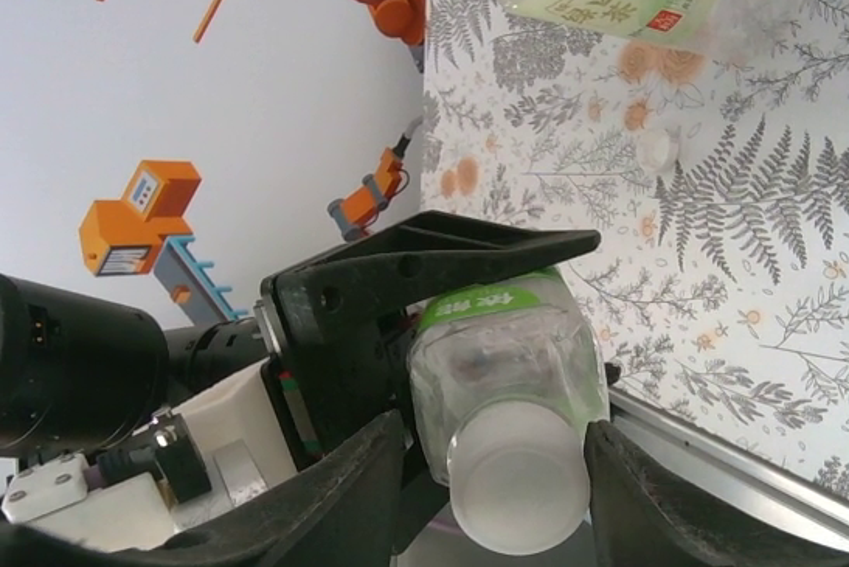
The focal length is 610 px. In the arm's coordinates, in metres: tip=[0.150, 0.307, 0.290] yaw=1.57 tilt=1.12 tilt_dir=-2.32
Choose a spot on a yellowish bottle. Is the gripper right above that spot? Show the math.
Yellowish bottle: pixel (621, 3)
Where the gripper would land: (492, 428)
Error right in the picture ≈ -0.110 m, after correcting for the viewing angle (in raw pixels, the point is right of the landing spot)
Error up in the picture ≈ 0.150 m
Picture right, in the arm's axes = (cos(yaw), sin(yaw)) = (cos(1.57), sin(1.57)) = (0.001, 1.000)
Picture up, in the arm's axes = (-sin(yaw), cos(yaw)) = (-1.000, 0.001)
Move = error right × picture right + error up × picture up = -0.110 × (0.001, 1.000) + 0.150 × (-1.000, 0.001) = (-0.150, -0.110) m
Target = tip + move = (0.150, 0.307) + (-0.150, -0.110) = (0.000, 0.197) m
Distance to move = √((-0.150)² + (-0.110)²) = 0.186 m
Lined up (within 0.02 m)? 0.186 ≥ 0.02, so no
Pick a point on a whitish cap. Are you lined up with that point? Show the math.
Whitish cap: pixel (520, 483)
Where the gripper would land: (492, 428)
Error right in the picture ≈ 0.017 m
Error up in the picture ≈ -0.007 m
Picture right, in the arm's axes = (cos(yaw), sin(yaw)) = (cos(1.57), sin(1.57)) = (0.001, 1.000)
Picture up, in the arm's axes = (-sin(yaw), cos(yaw)) = (-1.000, 0.001)
Move = error right × picture right + error up × picture up = 0.017 × (0.001, 1.000) + (-0.007) × (-1.000, 0.001) = (0.007, 0.017) m
Target = tip + move = (0.150, 0.307) + (0.007, 0.017) = (0.157, 0.324) m
Distance to move = √(0.007² + 0.017²) = 0.018 m
Lined up (within 0.02 m)? 0.018 < 0.02, so yes
